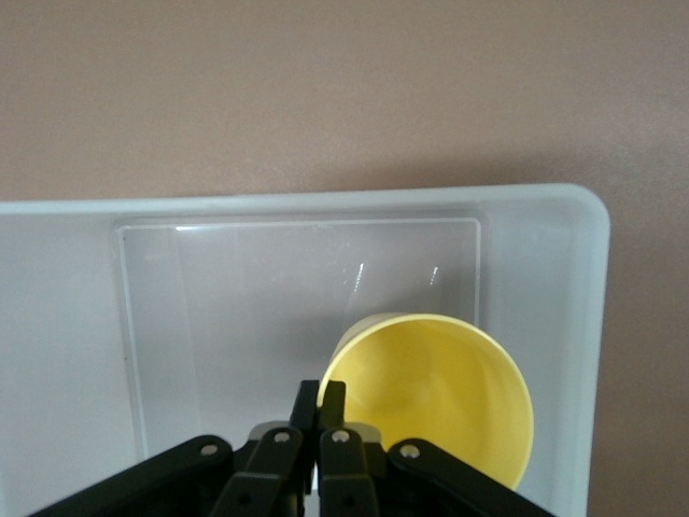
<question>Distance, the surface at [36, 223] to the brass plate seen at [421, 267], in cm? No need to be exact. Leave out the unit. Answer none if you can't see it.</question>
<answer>none</answer>
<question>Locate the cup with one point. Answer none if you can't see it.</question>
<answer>[431, 392]</answer>
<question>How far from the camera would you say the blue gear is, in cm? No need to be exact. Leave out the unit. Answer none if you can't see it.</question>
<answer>none</answer>
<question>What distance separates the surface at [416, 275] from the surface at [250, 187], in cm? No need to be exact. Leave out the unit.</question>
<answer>11</answer>
